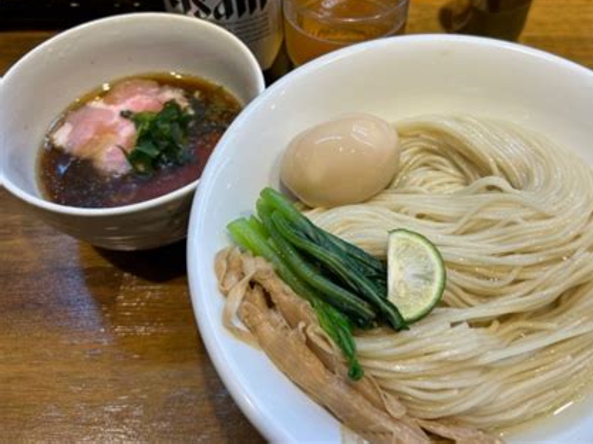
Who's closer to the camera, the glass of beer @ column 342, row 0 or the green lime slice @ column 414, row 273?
The green lime slice.
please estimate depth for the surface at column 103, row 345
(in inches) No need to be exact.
About 17 in.
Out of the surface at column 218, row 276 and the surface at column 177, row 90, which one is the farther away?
The surface at column 177, row 90.
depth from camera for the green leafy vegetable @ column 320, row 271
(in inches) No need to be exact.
About 16 in.
